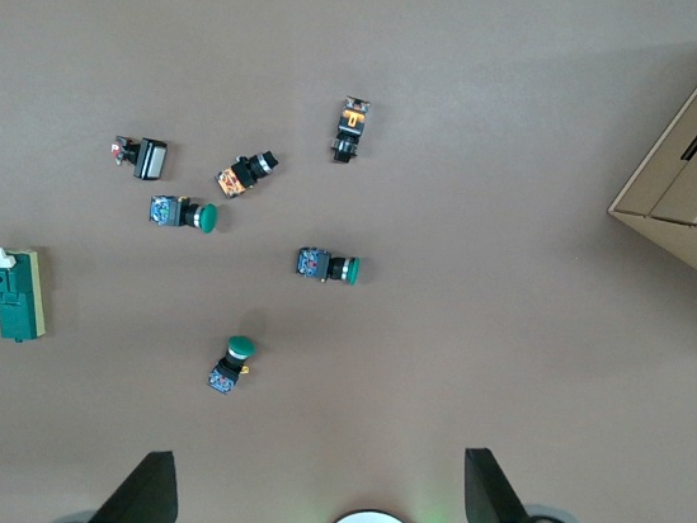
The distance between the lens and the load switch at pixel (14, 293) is 64.9cm.
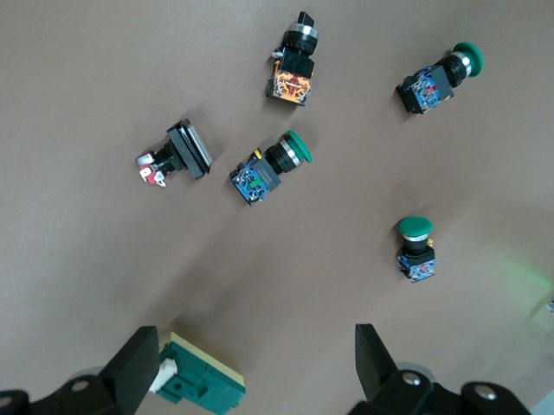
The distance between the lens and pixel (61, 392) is 10.1cm.
